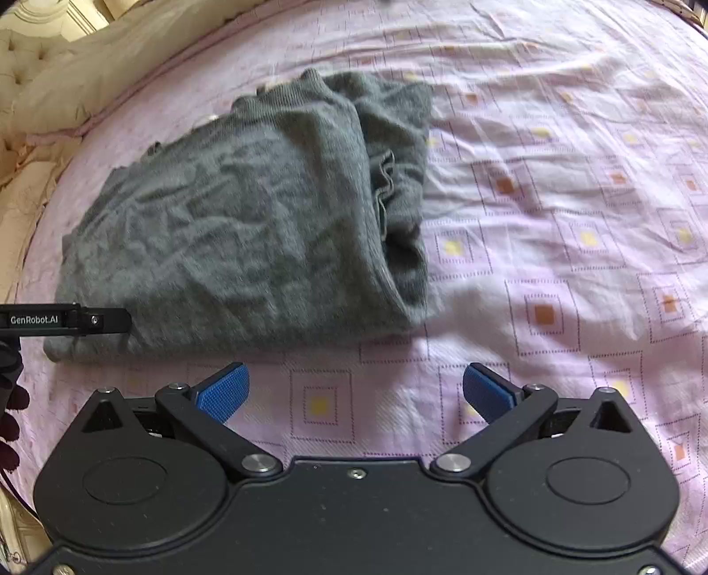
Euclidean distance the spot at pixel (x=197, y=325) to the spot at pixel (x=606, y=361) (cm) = 23
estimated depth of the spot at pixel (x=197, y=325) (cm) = 18
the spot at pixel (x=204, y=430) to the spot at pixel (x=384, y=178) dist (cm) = 15
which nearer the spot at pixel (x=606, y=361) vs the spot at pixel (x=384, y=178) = spot at pixel (x=606, y=361)
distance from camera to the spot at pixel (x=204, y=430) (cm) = 7
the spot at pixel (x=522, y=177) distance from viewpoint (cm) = 17
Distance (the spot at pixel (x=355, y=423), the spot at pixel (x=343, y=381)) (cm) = 2
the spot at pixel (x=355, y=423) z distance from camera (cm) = 15
